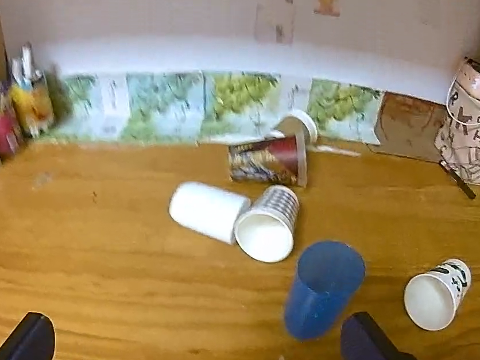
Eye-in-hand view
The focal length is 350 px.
> Reading the picture downward from its upper edge, which comes last, the blue plastic cup seen at (322, 288) or the plain white cup seen at (207, 211)?
The blue plastic cup.
> With image rows numbered from the top starting at zero, is the row number of the striped cup seen at (270, 222) larger than that of the blue plastic cup seen at (322, 288)?
No.
> If the plain white cup seen at (207, 211) should be pushed toward the blue plastic cup seen at (322, 288), do the fingers go on its left or right side in the camera image?
Left.
> In which direction, left or right, would the blue plastic cup seen at (322, 288) travel across the frame if it were brought toward the middle?
Left.
> Working up from the photo's lower edge, would the striped cup seen at (270, 222) be met later than the red patterned cup seen at (267, 162)?
No.
